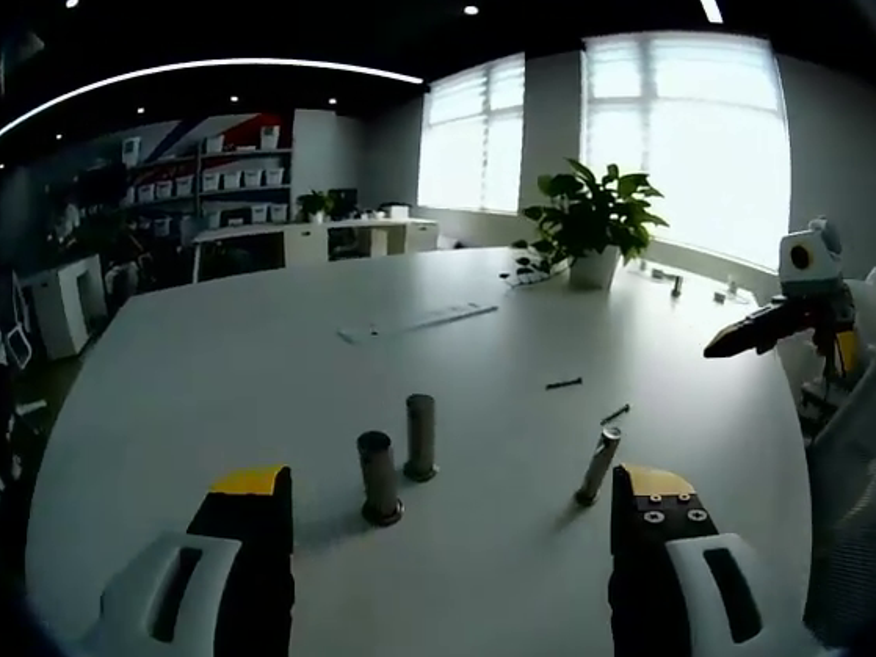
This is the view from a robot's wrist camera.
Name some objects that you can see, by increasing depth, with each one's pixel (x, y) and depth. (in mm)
- metal cylinder pin: [383, 507]; 179 mm
- metal cylinder pin: [420, 410]; 203 mm
- green potted plant: [588, 221]; 778 mm
- white cabinet: [303, 245]; 2703 mm
- white desk: [304, 243]; 2708 mm
- green potted plant: [314, 206]; 3042 mm
- white cabinet: [420, 237]; 3286 mm
- white storage bin: [210, 181]; 3703 mm
- white storage bin: [268, 135]; 3951 mm
- white storage bin: [273, 176]; 4302 mm

